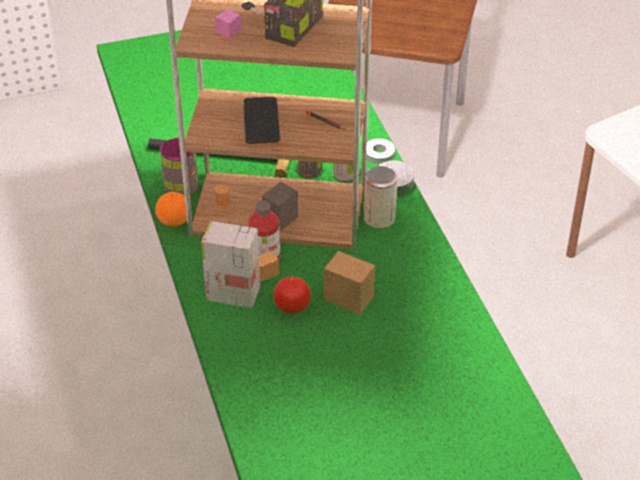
Which is the more distant of the cube near [228, 23] and the spot at [622, 386]?
the spot at [622, 386]

How far does the block near [283, 203] lie from the point of view of this shot?
2.68 m

What's the distance from my viewpoint to the spot at [0, 46]?
4.26 m

How far back from the lens is the spot at [574, 41]?
4.65 m

